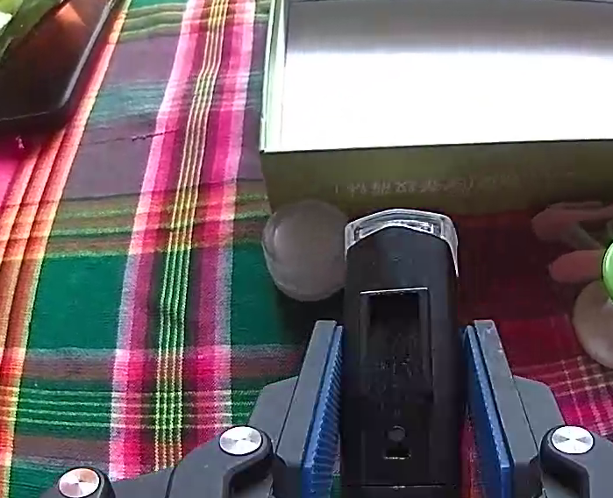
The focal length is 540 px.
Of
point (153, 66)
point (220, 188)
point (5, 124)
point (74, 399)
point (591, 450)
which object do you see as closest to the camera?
point (591, 450)

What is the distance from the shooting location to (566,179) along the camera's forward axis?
0.162m

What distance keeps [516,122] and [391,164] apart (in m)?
0.078

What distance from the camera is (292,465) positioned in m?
0.079

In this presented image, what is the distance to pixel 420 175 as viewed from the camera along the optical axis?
0.527 ft

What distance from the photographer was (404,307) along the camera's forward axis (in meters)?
0.110

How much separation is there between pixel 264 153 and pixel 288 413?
8.4cm

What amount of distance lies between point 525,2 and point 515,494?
0.258 metres

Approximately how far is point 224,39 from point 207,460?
0.712 feet

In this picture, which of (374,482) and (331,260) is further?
(331,260)

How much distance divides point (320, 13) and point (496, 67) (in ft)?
0.302

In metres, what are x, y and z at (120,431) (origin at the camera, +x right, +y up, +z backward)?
(-0.057, -0.055, -0.151)

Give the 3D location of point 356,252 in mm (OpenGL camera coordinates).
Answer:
(11, -1, -124)

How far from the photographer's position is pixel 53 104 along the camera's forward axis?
0.221m

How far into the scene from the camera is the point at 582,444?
73 mm

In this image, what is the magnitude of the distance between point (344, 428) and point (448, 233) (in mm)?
52

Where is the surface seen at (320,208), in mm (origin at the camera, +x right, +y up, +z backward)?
(4, 13, -168)

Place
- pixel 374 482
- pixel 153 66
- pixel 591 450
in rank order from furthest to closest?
1. pixel 153 66
2. pixel 374 482
3. pixel 591 450

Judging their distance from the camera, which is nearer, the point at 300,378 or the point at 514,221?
the point at 300,378

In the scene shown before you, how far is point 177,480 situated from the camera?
7.5 centimetres

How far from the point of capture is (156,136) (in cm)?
21.5

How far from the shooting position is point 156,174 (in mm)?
205

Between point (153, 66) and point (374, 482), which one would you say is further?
point (153, 66)
